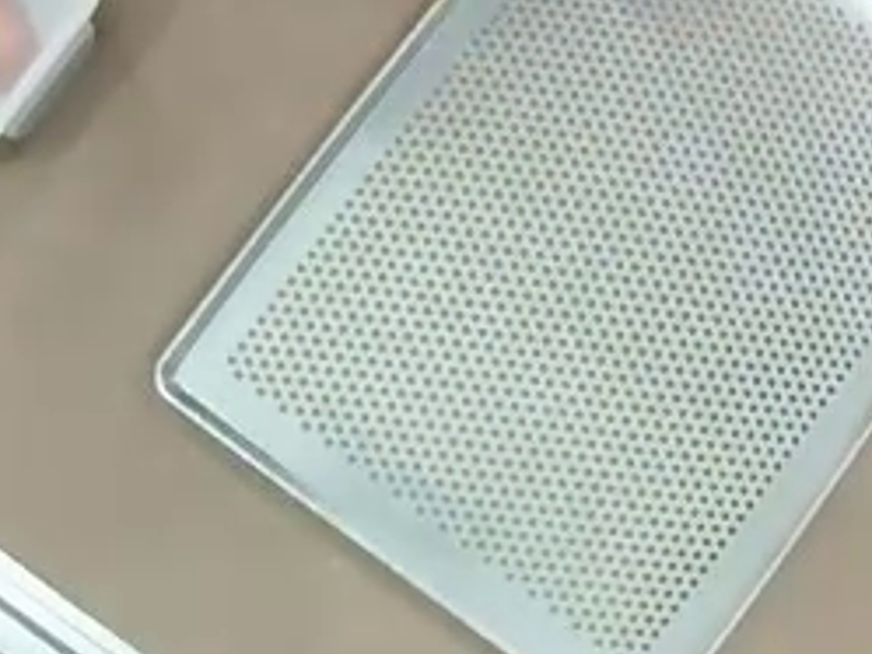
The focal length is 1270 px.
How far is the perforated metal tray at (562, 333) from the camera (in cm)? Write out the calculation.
Real size ≈ 30.7 cm
Edge pixels: (379, 76), (863, 435)
Size in pixels = √((863 − 379)² + (435 − 76)²) = 603 px
Depth = focal length × real size ÷ size in pixels = 1270 × 30.7 ÷ 603 = 64.7 cm
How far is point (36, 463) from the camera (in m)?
0.622
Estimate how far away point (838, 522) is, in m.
0.629
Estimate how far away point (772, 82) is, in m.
0.626
